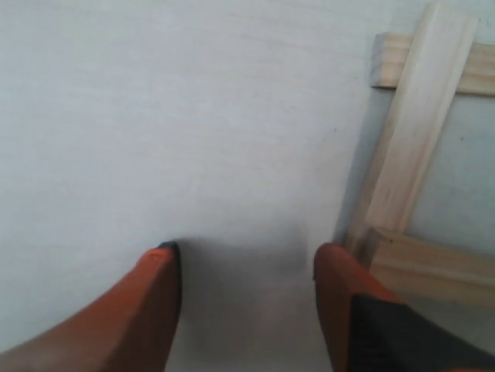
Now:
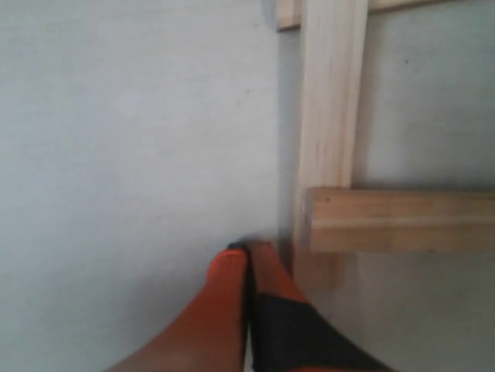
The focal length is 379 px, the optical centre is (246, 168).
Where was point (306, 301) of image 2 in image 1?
on the gripper
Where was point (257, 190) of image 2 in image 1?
[319, 216]
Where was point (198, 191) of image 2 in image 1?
[270, 205]
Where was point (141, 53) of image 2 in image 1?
[257, 75]
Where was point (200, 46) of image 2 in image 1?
[306, 82]
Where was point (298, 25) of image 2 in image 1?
[394, 88]
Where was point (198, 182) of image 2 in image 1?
[272, 198]
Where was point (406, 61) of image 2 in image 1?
[462, 138]
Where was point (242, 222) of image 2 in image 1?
[299, 241]
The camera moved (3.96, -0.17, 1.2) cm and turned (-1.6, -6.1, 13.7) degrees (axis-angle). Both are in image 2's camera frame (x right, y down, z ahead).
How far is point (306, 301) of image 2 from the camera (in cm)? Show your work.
Match in image 1: it moves with the camera, so can't triangulate
Depth by eye ≈ 8.4 cm
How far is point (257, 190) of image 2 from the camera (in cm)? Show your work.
Match in image 1: (319, 216)
Lens distortion: small
Corrected for the turn = (319, 216) rotated by (1.6, 6.1, -13.7) degrees = (370, 183)
Parallax in x = 370 - 257 = 113 px
Pixels from centre = 370 - 246 = 124 px
Depth = (focal length · move right - pixels from centre · move ahead) / parallax = (379 · 3.96 - 124 · 1.2) / 113 = (1500.84 - 148.8) / 113 = 1352.04 / 113 = 12.0 cm
